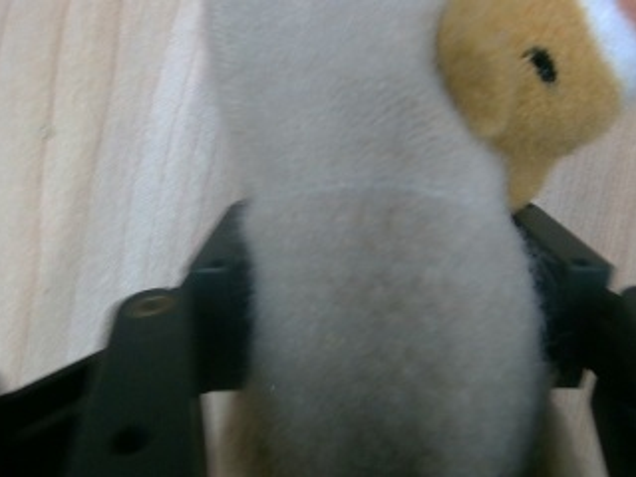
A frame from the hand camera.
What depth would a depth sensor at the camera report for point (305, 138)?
~8.2 centimetres

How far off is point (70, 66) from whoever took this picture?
~11.9 centimetres

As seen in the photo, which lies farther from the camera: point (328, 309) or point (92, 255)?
point (92, 255)

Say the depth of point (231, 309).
~7.7 centimetres

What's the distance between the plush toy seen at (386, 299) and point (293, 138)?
~3.7 centimetres

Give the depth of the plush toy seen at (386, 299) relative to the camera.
~6.8 centimetres

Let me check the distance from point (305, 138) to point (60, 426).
~6.1 centimetres

